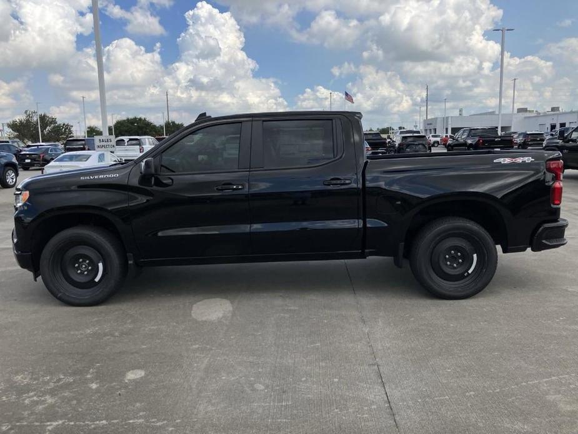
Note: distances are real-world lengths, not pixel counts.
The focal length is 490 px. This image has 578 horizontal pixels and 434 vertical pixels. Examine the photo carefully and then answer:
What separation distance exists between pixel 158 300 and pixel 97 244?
0.90 metres

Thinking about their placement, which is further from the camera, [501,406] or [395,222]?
[395,222]

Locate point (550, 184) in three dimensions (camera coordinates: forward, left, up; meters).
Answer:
(5.12, -2.74, 0.34)

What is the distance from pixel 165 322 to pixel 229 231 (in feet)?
3.59

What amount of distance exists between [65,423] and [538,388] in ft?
10.3

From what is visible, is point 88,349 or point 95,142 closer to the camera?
point 88,349

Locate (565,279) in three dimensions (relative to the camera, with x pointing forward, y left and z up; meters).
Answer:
(5.84, -3.31, -0.75)

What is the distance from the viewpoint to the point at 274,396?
3.33 metres

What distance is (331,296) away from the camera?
543cm

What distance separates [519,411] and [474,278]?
226 centimetres

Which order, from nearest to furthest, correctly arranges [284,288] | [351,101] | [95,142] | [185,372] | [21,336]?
1. [185,372]
2. [21,336]
3. [284,288]
4. [95,142]
5. [351,101]

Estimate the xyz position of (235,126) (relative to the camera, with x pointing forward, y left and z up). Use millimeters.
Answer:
(5191, 565, 960)

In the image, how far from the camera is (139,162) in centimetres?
511

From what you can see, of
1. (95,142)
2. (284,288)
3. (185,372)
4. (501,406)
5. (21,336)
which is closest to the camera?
(501,406)

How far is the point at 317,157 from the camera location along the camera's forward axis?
514 cm

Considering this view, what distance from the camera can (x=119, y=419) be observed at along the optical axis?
10.2ft

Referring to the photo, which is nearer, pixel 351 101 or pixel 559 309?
pixel 559 309

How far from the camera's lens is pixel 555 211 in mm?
5148

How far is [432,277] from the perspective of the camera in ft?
17.0

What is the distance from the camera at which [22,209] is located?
509 cm

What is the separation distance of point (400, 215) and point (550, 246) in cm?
164

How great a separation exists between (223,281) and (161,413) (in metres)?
2.96

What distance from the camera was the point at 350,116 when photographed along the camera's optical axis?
17.4 ft
